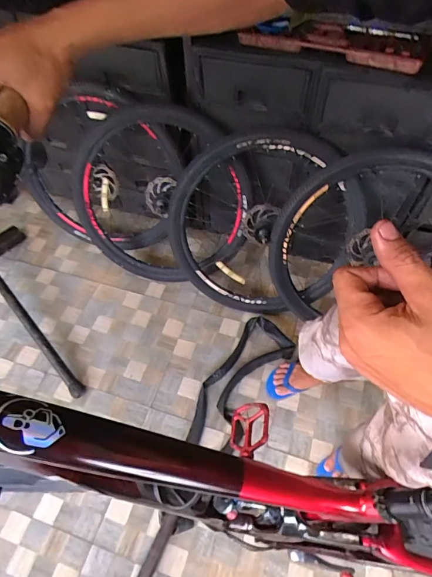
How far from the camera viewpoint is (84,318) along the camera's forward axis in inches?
57.24

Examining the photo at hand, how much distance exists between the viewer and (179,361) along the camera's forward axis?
1343mm

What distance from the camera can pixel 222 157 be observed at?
113.4cm

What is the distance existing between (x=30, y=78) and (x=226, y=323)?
3.631 feet

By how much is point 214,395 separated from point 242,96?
934 millimetres

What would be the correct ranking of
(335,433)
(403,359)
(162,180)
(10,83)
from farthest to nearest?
(162,180) → (335,433) → (10,83) → (403,359)

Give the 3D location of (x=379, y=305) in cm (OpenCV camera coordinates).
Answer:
(10.8, 1.1, 25.0)

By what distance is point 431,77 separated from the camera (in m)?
0.910

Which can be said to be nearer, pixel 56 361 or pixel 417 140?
pixel 417 140

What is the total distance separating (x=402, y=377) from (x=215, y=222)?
49.36 inches

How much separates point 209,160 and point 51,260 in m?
0.880

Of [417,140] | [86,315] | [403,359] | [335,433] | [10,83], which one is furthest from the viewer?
[86,315]

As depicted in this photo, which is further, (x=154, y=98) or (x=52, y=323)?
(x=52, y=323)

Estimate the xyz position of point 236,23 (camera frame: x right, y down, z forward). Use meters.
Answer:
(0.021, -0.271, 0.388)

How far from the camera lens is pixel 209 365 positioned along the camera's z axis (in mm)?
1341

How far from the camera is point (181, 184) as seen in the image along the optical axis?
3.878ft

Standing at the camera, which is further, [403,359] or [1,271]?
[1,271]

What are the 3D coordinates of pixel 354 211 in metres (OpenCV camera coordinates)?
(0.450, -0.249, 1.235)

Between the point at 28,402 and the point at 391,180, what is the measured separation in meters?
1.176

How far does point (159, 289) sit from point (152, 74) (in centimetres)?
77.4

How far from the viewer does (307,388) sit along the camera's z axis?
4.058ft

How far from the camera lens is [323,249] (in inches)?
52.09

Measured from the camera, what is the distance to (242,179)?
1.240m
